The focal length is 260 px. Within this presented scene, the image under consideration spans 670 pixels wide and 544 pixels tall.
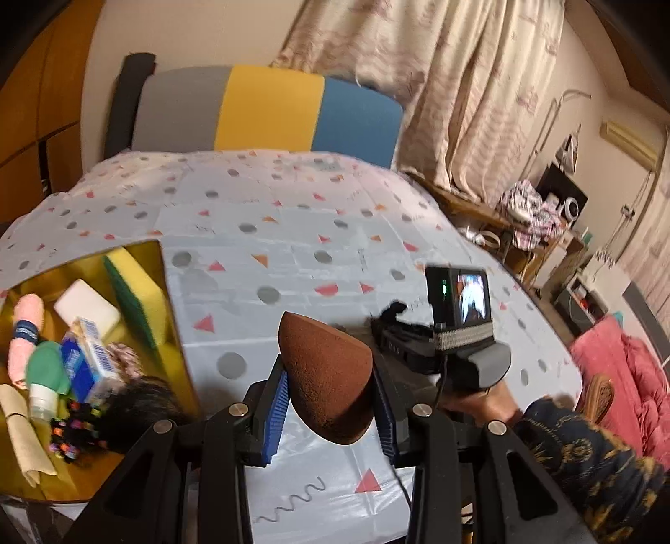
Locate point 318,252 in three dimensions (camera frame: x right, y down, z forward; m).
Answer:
(-0.018, -0.069, 0.436)

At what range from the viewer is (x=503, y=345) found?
222mm

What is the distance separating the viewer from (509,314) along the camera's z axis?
48.3cm

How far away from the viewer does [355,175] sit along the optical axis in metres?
0.70

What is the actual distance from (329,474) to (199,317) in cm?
21.7

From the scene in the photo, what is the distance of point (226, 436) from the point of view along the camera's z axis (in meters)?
0.06

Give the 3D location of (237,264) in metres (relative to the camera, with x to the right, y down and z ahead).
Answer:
(-0.132, -0.040, 0.352)

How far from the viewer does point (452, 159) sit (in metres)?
1.07

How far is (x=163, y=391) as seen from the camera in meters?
0.16

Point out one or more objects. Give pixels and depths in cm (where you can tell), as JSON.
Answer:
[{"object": "counter", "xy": [293, 234], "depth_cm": 45.5}, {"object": "gold box", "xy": [175, 334]}, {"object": "pink roll", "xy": [27, 330]}, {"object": "brown makeup sponge", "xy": [328, 376], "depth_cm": 10.3}]

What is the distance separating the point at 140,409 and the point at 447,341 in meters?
0.26

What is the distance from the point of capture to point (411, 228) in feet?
1.88

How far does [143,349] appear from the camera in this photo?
21.6 cm

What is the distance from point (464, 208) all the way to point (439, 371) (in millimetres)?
1019

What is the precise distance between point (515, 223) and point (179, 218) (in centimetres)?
183.7

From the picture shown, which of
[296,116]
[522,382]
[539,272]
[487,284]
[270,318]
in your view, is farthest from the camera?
[539,272]

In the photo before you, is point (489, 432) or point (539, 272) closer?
point (489, 432)

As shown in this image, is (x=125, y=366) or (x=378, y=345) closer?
(x=125, y=366)
